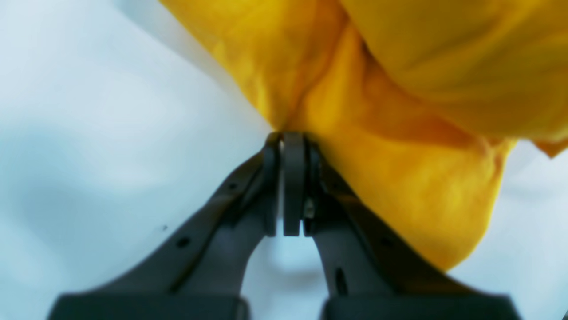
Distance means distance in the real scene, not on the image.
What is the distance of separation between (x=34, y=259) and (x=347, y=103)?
5.90 inches

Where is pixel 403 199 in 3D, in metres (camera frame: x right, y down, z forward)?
(0.057, 0.018, 0.120)

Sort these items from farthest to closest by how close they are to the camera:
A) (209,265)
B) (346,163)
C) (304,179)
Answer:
(346,163) > (304,179) > (209,265)

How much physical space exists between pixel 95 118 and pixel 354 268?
4.62 inches

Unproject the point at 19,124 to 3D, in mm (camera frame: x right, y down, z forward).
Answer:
(-110, -16, 96)

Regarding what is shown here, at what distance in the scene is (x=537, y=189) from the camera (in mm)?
146

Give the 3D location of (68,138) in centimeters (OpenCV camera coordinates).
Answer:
(-9.2, -1.0, 10.0)

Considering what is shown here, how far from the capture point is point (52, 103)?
0.099 meters

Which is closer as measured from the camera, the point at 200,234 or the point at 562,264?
the point at 200,234

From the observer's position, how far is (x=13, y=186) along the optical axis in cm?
9.5

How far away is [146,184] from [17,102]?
0.197 ft

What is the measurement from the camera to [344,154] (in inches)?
4.65

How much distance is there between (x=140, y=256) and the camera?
104mm

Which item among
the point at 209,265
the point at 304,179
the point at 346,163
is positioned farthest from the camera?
the point at 346,163

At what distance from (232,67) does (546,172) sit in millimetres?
195

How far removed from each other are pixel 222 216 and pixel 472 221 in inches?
5.03

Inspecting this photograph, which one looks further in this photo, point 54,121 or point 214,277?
point 54,121

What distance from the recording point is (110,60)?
0.104 m

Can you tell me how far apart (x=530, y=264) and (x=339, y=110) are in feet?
0.506

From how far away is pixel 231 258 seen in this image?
0.076 metres

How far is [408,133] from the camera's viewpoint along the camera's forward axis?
12.3cm

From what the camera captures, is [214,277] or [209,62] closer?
[214,277]

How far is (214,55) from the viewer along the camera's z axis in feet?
0.359
